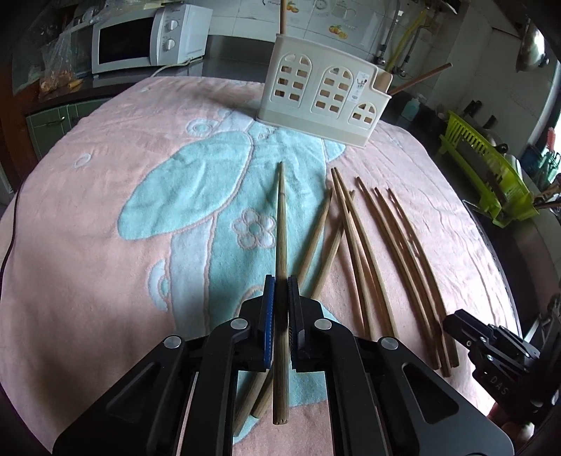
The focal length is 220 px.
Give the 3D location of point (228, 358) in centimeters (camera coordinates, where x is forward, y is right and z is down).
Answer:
(5.6, -1.7, 4.0)

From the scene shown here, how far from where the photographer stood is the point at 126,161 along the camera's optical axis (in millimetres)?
185

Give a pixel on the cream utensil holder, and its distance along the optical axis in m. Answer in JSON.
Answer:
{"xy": [322, 102], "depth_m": 0.277}

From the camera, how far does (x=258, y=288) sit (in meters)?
0.148

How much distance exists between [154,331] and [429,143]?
967 millimetres

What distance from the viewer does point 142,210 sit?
156 millimetres

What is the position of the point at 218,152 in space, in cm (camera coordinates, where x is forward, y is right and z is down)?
(22.9, -7.3, -8.4)

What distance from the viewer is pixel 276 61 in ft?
0.764

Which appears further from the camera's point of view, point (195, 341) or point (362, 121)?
point (362, 121)

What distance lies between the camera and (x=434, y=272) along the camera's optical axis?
20.1 cm

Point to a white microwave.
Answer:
(147, 38)

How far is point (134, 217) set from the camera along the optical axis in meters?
0.150

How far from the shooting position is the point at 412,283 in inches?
7.02

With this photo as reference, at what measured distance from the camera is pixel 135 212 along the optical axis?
0.504ft

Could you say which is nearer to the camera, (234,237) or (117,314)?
(117,314)

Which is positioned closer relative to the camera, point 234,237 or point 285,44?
point 234,237

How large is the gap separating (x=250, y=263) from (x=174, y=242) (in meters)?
0.061

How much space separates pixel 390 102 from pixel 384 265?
3.806 feet

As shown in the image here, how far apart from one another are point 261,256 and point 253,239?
0.054 ft
